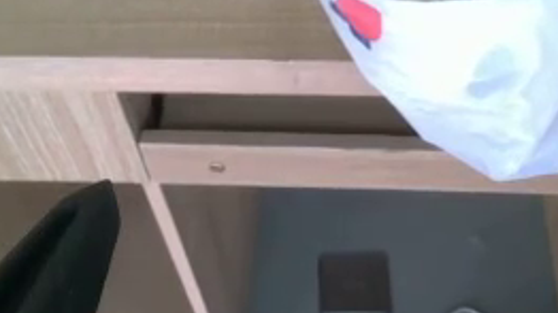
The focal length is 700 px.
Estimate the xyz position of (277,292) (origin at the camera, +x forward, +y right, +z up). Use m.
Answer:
(1.106, -0.001, -0.221)

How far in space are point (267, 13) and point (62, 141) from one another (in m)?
0.186

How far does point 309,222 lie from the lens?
3.872 ft

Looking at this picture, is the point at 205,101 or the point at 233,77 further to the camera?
the point at 205,101

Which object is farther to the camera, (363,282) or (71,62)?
(363,282)

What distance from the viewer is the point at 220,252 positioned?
871 mm

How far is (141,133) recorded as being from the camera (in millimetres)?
536

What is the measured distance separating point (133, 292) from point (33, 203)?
7.24 inches

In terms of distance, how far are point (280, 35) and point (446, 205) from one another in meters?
0.802

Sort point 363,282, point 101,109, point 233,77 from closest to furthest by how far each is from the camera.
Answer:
point 233,77 < point 101,109 < point 363,282

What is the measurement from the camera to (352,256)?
1134 mm

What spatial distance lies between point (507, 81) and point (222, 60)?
0.178 m

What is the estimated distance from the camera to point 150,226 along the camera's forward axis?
1.053m

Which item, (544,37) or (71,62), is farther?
(71,62)

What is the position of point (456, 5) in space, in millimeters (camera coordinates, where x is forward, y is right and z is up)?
(320, 81, 67)

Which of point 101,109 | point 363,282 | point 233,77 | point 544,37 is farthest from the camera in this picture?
point 363,282

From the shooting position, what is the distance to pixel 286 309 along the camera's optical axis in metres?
1.087

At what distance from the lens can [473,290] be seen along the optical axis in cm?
108.2

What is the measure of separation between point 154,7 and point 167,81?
0.182ft

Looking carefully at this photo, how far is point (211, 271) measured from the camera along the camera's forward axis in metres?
0.811

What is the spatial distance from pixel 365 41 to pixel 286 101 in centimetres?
18.2

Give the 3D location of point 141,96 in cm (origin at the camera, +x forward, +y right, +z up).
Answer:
(52.6, -9.9, 4.1)

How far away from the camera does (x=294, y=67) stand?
439 millimetres
